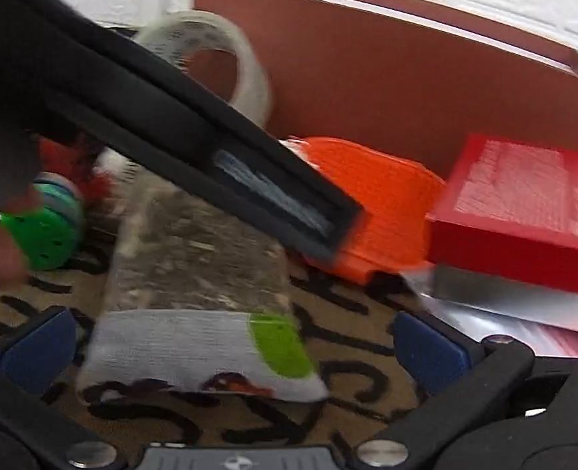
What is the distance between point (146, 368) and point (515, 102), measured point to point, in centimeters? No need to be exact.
My estimate is 23 centimeters.
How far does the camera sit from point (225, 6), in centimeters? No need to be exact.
That's 30 centimeters.
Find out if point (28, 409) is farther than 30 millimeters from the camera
yes
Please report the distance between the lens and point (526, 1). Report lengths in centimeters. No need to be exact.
37 centimeters, roughly.
